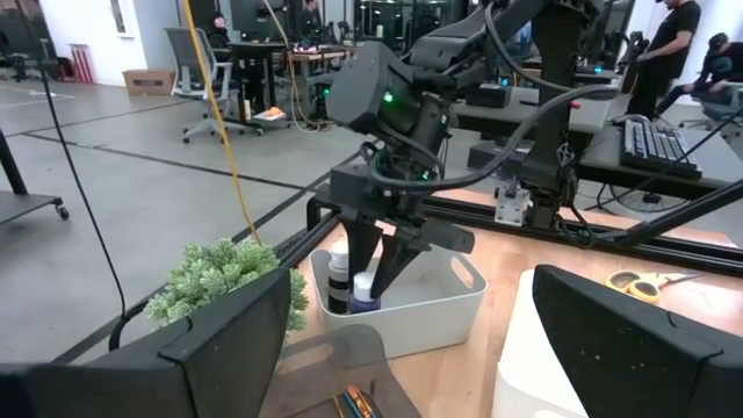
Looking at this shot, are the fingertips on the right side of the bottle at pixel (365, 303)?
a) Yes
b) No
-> a
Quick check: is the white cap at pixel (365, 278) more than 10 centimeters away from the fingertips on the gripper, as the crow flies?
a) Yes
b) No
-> a
